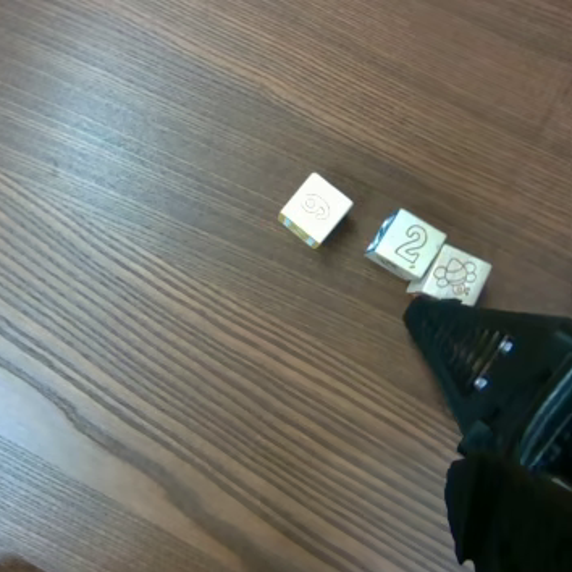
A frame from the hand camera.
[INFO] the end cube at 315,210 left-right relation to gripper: right
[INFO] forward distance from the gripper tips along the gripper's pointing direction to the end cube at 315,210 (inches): 8
